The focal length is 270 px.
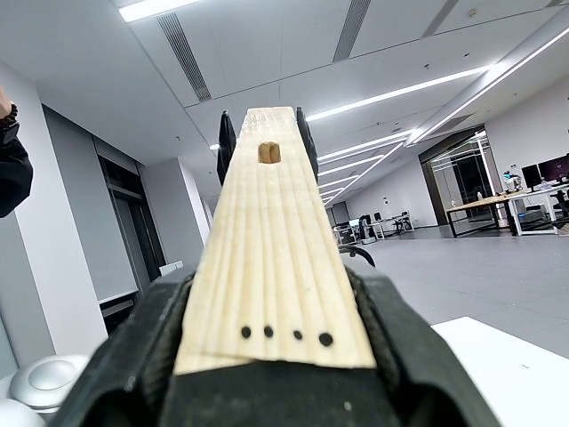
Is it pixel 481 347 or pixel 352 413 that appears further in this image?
pixel 481 347

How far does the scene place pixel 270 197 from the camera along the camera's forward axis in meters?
0.090

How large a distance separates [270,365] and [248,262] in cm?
2.6

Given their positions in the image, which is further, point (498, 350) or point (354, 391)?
point (498, 350)

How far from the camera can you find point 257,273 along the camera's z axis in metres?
0.070

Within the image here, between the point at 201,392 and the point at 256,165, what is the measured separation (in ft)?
0.259

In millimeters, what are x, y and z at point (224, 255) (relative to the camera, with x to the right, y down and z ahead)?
(-15, 5, 74)

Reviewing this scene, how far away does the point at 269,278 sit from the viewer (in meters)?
0.069

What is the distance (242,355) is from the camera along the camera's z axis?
0.060 meters

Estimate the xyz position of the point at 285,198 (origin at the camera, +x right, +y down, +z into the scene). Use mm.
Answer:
(2, -13, 89)

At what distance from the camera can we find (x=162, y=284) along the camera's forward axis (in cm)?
7.1

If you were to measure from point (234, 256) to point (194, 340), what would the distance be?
2.3 centimetres

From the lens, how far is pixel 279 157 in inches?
4.29

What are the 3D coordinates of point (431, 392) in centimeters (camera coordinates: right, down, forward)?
(2.9, 3.0, 5.2)

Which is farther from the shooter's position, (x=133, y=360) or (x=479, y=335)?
(x=479, y=335)

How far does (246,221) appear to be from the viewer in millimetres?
83

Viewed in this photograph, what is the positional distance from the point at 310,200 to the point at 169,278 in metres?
0.049

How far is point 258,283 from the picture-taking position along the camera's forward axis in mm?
68

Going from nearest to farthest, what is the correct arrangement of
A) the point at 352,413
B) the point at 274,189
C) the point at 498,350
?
the point at 352,413
the point at 274,189
the point at 498,350

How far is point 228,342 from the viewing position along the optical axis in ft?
0.201

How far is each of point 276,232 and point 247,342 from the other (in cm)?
3.1

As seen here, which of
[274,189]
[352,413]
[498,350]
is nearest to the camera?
[352,413]
